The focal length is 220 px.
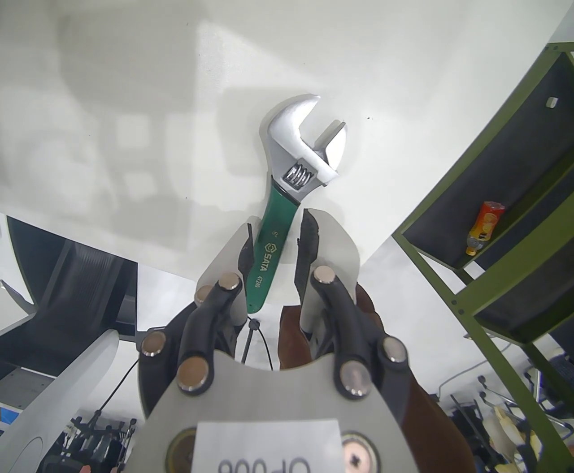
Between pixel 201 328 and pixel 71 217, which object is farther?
pixel 71 217

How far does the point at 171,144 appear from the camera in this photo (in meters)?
0.110

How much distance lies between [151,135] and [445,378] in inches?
93.02

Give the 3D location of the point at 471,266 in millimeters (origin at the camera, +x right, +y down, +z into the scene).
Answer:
(827, 155, 852)

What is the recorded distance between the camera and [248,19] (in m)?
0.082

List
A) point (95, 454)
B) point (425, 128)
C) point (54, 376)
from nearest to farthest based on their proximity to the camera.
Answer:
1. point (425, 128)
2. point (54, 376)
3. point (95, 454)

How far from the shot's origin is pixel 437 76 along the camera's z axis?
3.52 inches

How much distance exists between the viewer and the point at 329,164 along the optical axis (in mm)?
107

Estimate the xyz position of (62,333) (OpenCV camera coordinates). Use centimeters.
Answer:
(-53.3, 26.0, 50.7)

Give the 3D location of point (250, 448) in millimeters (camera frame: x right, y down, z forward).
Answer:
(-5, 48, 45)

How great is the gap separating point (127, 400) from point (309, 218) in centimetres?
255.5

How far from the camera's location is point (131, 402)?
1.773 meters

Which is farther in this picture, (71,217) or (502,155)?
(502,155)

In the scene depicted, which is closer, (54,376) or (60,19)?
(60,19)

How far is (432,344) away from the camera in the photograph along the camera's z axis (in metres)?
1.305

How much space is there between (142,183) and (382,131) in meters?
0.133

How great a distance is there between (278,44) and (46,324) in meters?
0.776

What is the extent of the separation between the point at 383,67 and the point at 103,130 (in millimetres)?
138

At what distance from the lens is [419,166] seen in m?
0.113

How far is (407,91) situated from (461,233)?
2.823 feet

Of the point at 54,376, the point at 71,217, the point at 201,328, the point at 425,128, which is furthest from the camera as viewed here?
the point at 54,376

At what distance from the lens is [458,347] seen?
4.398 feet

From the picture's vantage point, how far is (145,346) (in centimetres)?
6.8
